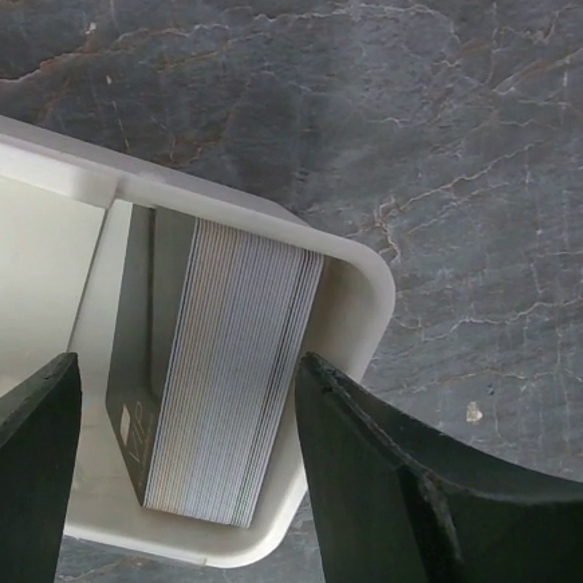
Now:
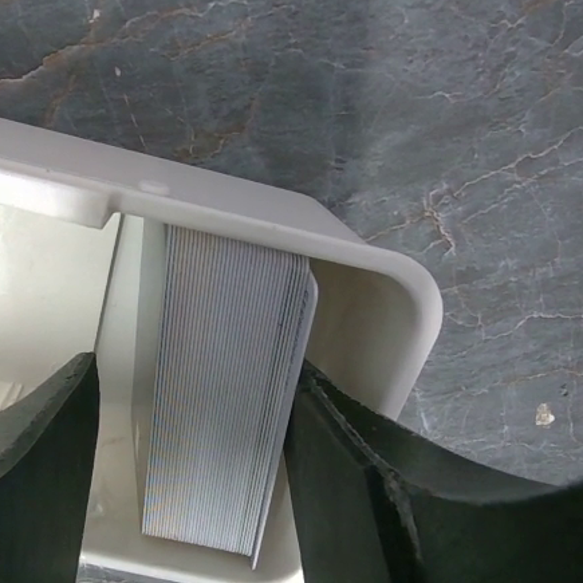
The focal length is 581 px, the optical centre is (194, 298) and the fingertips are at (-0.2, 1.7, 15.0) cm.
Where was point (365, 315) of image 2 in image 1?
[329, 312]
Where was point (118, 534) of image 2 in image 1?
[102, 508]
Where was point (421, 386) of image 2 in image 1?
[367, 383]
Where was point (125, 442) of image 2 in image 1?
[102, 429]
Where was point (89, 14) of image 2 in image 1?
[86, 26]
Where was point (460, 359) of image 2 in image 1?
[402, 359]
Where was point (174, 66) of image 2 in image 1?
[161, 78]
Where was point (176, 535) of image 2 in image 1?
[175, 508]
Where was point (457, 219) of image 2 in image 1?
[403, 230]
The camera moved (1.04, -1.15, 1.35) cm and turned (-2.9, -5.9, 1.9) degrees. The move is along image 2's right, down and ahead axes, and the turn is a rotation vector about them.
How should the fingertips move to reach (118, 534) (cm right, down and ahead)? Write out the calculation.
Match in image 1: (102, 508)
Lens distortion: small
Corrected for the turn = (102, 508) rotated by (2.9, 5.9, -1.9) degrees = (170, 475)
Shift in y = 475 - 534 = -59 px
Pixels from centre = 475 - 298 = 177 px
Depth = (focal length · move down - pixels from centre · move ahead) / shift = (581 · (-1.15) - 177 · 1.35) / (-59) = (-668.15 - 238.95) / (-59) = -907.1 / (-59) = 15.4 cm
Right of the camera = (x - centre x) · depth / focal length = (118 - 194) · 15.4 / 581 = -2.0 cm
Down from the camera = (y - centre y) · depth / focal length = (534 - 298) · 15.4 / 581 = 6.3 cm
From the fingertips = (right, down, depth) - fingertips = (-2.0, 6.3, 15.4) - (-0.2, 1.7, 15.0) = (-1.8, 4.6, 0.4) cm
Between the fingers? no
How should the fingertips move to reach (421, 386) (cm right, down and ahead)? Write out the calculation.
Match in image 1: (367, 383)
Lens distortion: small
Corrected for the turn = (367, 383) rotated by (2.9, 5.9, -1.9) degrees = (436, 349)
Shift in y = 349 - 386 = -37 px
Pixels from centre = 349 - 298 = 51 px
Depth = (focal length · move down - pixels from centre · move ahead) / shift = (581 · (-1.15) - 51 · 1.35) / (-37) = (-668.15 - 68.85) / (-37) = -737 / (-37) = 19.9 cm
Right of the camera = (x - centre x) · depth / focal length = (421 - 194) · 19.9 / 581 = 7.8 cm
Down from the camera = (y - centre y) · depth / focal length = (386 - 298) · 19.9 / 581 = 3.0 cm
From the fingertips = (right, down, depth) - fingertips = (7.8, 3.0, 19.9) - (-0.2, 1.7, 15.0) = (8.0, 1.3, 4.9) cm
Between the fingers? no
